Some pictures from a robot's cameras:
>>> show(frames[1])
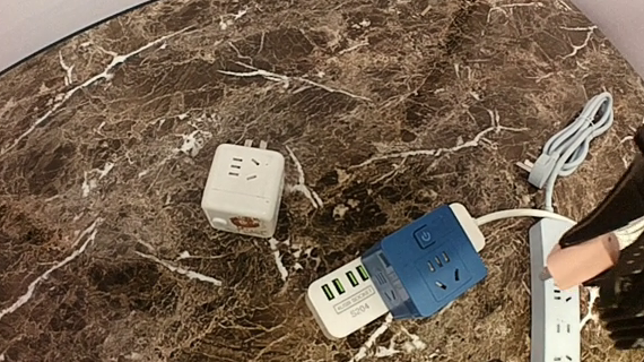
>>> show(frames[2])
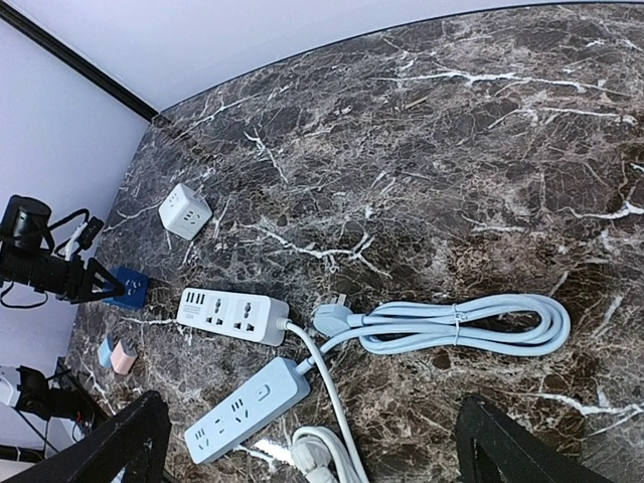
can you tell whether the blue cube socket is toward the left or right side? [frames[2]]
Left.

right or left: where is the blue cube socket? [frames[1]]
Right.

